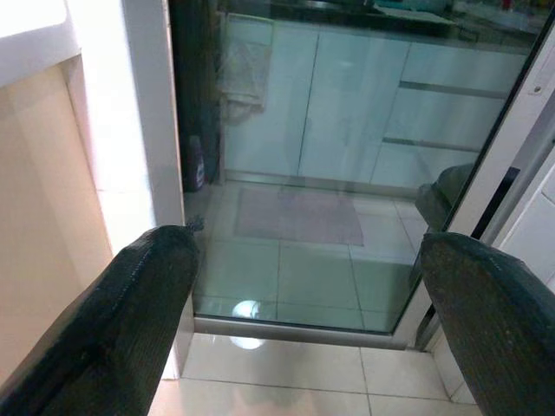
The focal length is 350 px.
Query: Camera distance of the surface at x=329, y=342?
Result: roughly 985 millimeters
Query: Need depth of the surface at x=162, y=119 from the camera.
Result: roughly 543 millimeters
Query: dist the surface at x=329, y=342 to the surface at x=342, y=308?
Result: roughly 102 millimeters
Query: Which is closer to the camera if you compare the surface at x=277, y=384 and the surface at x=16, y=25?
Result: the surface at x=16, y=25
